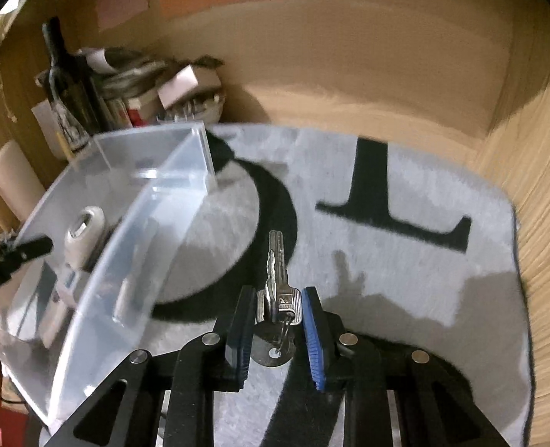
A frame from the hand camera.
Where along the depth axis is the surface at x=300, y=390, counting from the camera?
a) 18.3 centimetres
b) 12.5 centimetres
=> b)
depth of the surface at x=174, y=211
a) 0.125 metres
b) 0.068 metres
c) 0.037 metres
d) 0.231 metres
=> d)
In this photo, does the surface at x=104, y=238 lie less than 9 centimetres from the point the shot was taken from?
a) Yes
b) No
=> b)
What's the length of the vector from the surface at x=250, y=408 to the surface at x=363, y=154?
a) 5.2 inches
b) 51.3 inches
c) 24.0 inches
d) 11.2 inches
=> d)
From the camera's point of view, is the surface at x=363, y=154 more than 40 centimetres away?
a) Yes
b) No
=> b)
